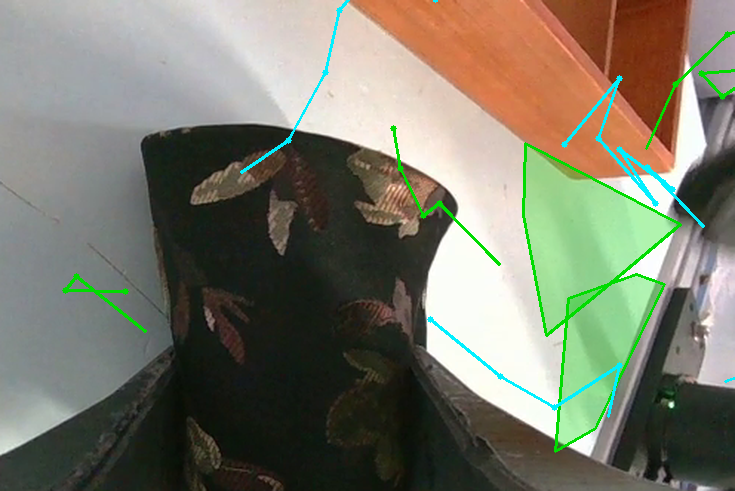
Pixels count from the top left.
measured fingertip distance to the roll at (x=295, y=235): 5.0 cm
